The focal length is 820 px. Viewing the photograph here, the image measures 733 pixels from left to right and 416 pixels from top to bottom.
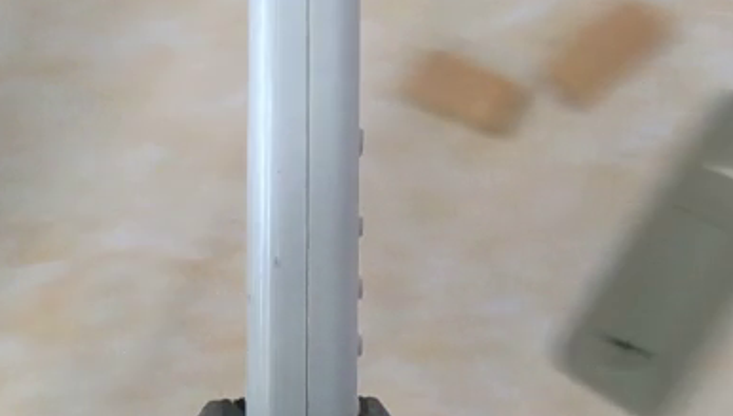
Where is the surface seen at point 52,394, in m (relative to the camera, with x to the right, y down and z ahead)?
(-0.168, 0.099, 0.422)

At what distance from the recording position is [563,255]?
1.174 feet

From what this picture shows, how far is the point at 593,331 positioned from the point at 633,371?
0.022 meters

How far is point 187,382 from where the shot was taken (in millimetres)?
397

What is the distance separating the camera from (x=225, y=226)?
16.53 inches

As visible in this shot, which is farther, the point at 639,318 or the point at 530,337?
the point at 530,337

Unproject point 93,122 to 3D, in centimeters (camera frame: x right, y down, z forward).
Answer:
(-15.7, -4.9, 47.3)

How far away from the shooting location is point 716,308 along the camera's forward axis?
12.39 inches

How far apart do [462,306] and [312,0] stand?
0.849ft

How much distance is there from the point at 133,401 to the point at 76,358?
0.148 ft

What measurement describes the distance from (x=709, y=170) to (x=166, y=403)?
26.7cm

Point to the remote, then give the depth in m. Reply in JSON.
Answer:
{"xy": [304, 124], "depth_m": 0.119}

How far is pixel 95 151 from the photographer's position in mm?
466

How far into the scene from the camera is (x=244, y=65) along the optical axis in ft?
1.476

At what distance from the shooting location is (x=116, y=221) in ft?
1.458

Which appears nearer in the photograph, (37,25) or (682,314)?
(682,314)

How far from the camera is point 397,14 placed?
428mm

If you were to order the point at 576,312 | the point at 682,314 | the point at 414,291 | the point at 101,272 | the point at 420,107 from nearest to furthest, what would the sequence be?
the point at 682,314
the point at 576,312
the point at 414,291
the point at 420,107
the point at 101,272
